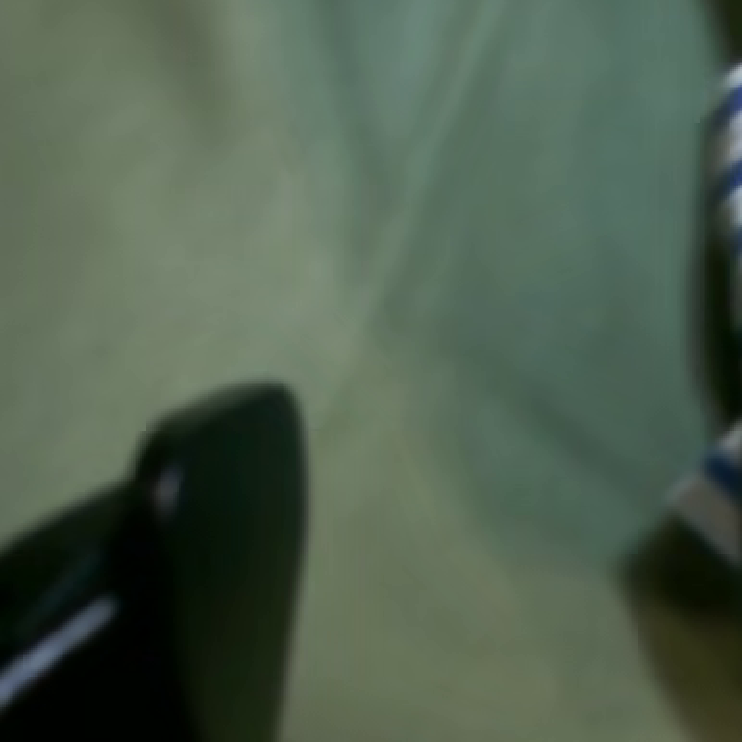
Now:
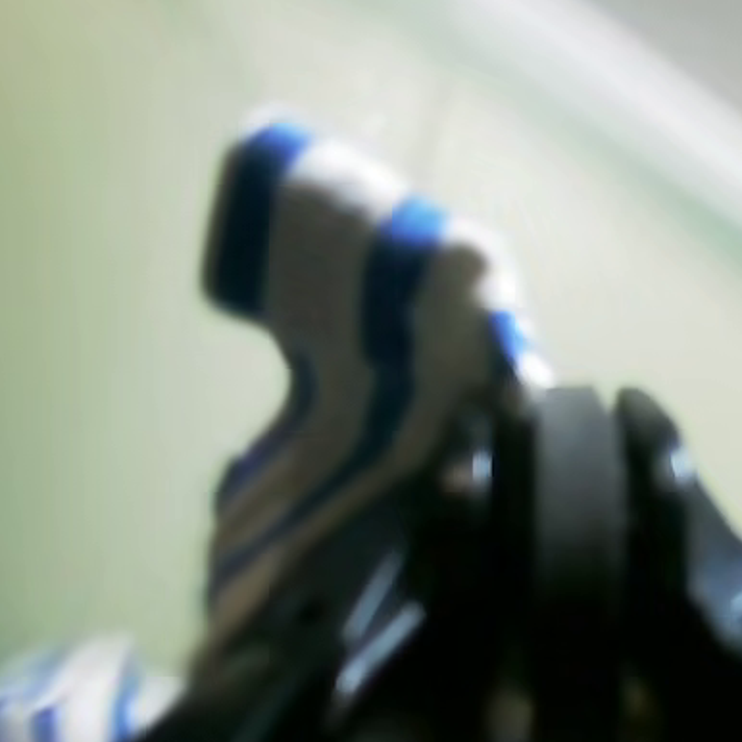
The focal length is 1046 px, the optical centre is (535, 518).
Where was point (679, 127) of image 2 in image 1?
out of view
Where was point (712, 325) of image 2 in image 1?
out of view
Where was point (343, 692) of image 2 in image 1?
on the gripper
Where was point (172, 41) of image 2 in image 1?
out of view
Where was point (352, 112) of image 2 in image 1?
out of view
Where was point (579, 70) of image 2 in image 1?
out of view
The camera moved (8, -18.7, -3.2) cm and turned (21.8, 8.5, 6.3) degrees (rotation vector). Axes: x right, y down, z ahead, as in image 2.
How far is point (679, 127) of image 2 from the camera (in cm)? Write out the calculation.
Match in image 1: out of view, so can't triangulate
Estimated depth ≈ 62.6 cm
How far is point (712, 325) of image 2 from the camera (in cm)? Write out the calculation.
Match in image 1: out of view, so can't triangulate
Estimated depth ≈ 55.5 cm
